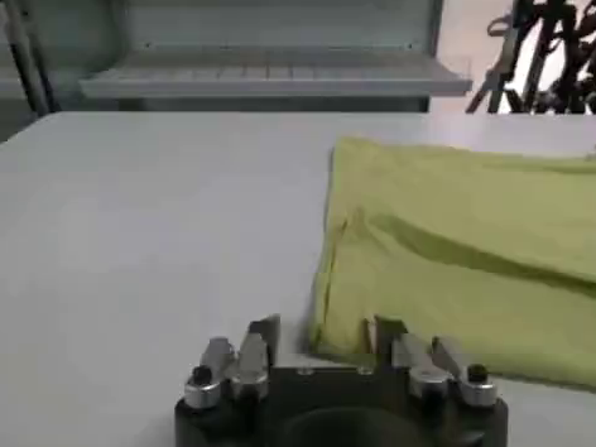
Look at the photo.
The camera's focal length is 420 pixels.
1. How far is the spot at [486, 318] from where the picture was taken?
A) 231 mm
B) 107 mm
A)
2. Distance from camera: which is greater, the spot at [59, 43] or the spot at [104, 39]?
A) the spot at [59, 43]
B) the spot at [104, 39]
B)
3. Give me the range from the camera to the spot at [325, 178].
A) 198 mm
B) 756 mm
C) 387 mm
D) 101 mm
C)
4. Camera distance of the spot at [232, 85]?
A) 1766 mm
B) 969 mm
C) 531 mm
B)
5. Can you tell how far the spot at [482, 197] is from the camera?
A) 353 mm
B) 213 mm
A)
